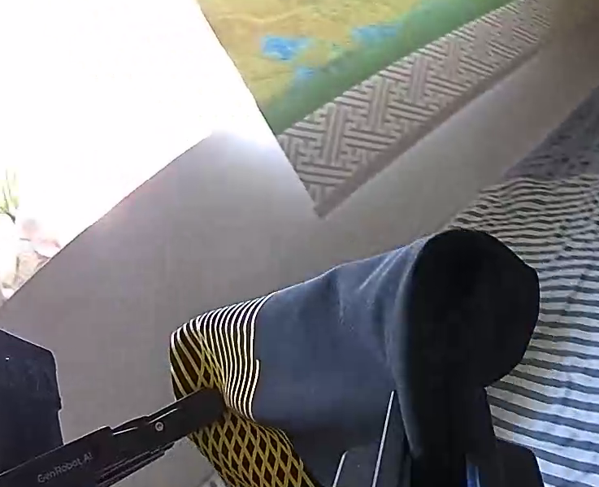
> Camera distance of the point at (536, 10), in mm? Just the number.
1135
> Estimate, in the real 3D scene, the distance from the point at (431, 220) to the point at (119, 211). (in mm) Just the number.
578
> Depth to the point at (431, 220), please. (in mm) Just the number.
965
